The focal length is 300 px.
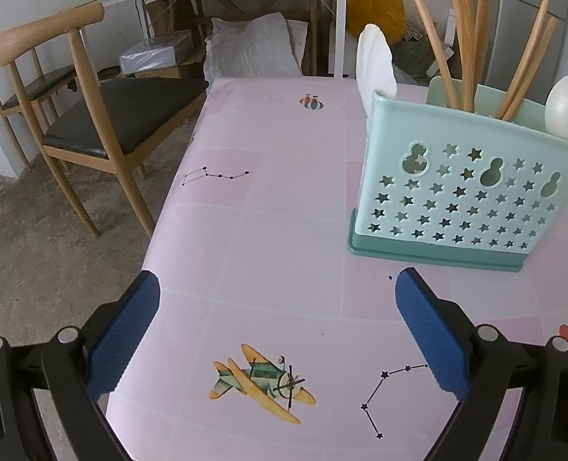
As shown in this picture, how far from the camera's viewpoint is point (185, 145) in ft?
3.962

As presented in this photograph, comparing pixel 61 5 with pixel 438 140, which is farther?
pixel 61 5

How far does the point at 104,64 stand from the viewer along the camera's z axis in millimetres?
1564

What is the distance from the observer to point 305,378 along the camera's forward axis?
188 millimetres

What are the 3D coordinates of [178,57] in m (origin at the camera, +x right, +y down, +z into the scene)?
(-0.470, -0.752, 1.098)

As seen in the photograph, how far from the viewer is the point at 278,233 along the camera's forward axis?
272 mm

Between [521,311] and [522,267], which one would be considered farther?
[522,267]

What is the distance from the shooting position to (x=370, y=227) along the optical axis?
0.234m

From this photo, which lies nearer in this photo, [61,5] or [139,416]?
[139,416]

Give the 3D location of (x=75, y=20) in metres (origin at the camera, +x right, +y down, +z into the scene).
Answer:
(-0.318, -0.302, 0.282)

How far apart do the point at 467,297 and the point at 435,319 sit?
0.601ft

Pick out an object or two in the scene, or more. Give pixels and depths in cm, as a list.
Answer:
- pink table (277,222): 28.0 cm
- wooden chair (92,101): 39.4 cm
- mint-green utensil holder (467,193): 18.4 cm

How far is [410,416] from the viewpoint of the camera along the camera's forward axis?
6.37 inches

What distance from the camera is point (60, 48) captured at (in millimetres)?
1156

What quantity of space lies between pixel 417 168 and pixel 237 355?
0.582ft

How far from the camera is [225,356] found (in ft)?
0.649

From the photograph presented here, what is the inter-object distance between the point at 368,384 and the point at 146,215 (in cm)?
59.5

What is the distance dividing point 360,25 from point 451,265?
5.345ft
